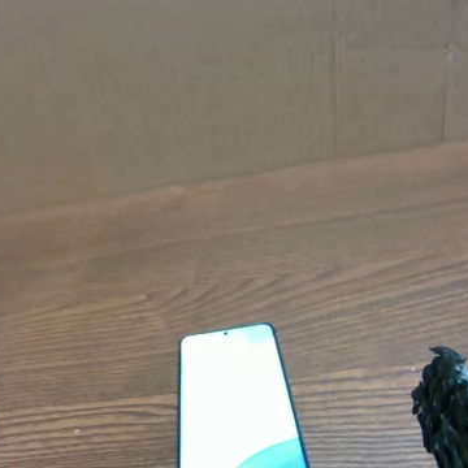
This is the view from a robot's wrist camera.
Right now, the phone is 19.0cm from the gripper tips.
